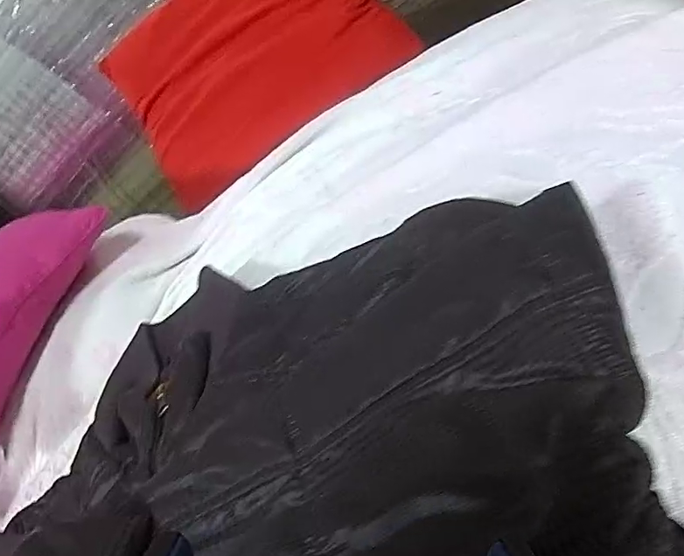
What's the z-distance of the spot at pixel (x=72, y=296) from the camera in m? -> Roughly 0.578 meters
What's the z-distance of the spot at pixel (x=298, y=392) from the camera in m? -> Roughly 0.257 meters
What's the z-distance of the spot at pixel (x=303, y=290) from the camera in m? -> Roughly 0.321 meters
What's the z-distance of the spot at pixel (x=535, y=60) from the camera in m? -> Roughly 0.400 meters
What's the z-distance of the spot at pixel (x=442, y=446) from the camera in m? -> Roughly 0.182 meters
What's the z-distance of the spot at pixel (x=41, y=114) from the camera in m? -> Roughly 0.841 meters
How far from the camera would you say the spot at pixel (x=644, y=208) is in m? -> Roughly 0.234 meters
The spot at pixel (x=298, y=392) and the spot at pixel (x=644, y=208): distance in m? -> Roughly 0.194 meters
